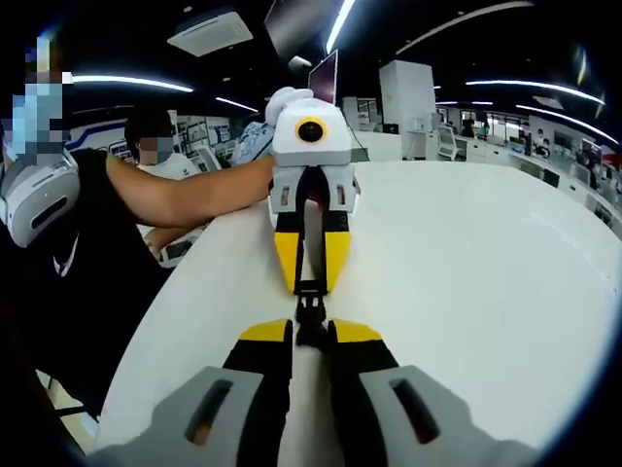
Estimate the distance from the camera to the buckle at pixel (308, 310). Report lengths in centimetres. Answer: About 13.8 centimeters
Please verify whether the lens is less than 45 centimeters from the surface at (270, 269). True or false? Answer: True
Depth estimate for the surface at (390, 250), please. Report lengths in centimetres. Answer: About 19.7 centimeters
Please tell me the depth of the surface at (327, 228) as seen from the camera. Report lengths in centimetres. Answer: About 17.1 centimeters
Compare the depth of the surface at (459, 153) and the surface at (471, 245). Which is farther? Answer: The surface at (459, 153)
